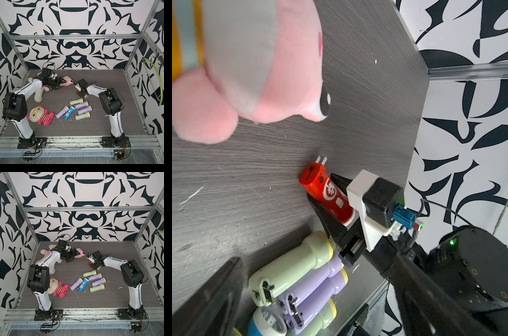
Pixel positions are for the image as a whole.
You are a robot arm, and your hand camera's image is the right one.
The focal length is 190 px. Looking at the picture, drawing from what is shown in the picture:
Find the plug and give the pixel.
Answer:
(322, 160)

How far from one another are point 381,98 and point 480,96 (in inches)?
18.49

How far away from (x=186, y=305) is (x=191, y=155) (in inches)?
5.02

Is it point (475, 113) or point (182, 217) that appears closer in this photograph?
point (182, 217)

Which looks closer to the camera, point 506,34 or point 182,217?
point 182,217

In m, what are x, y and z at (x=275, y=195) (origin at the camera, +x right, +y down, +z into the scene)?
(-0.083, 0.032, 0.233)

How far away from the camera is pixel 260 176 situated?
0.21m

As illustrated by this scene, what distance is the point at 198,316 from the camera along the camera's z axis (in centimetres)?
5.9

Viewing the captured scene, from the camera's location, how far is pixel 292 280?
23.3 cm

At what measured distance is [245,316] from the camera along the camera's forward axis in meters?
0.23

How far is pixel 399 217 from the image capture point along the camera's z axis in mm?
173

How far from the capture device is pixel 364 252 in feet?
0.81

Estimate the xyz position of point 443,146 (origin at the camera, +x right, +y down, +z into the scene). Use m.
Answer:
(0.372, -0.075, 0.745)

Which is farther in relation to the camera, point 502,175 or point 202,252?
point 502,175

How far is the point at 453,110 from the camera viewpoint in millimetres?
729

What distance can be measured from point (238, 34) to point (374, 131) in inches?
14.44

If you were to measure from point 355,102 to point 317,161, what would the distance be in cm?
12.8

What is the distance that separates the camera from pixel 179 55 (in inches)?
3.02
